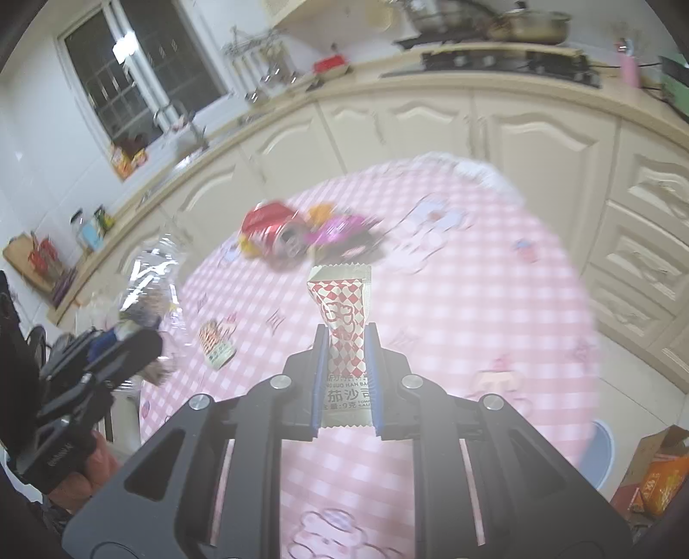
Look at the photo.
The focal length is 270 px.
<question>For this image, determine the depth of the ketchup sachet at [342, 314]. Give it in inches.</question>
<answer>5.1</answer>
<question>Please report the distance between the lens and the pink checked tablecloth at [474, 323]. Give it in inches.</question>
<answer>7.9</answer>
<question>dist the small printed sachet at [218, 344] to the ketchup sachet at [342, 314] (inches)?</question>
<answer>9.2</answer>
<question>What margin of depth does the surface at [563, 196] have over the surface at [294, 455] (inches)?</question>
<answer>13.7</answer>
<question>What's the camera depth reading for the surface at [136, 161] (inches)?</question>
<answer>45.4</answer>
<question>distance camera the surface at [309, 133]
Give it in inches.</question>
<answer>46.2</answer>
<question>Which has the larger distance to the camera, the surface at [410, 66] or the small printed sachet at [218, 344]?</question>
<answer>surface at [410, 66]</answer>
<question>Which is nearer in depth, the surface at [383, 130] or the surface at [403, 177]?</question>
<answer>surface at [403, 177]</answer>
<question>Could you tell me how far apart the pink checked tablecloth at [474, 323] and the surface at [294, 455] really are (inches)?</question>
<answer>7.3</answer>
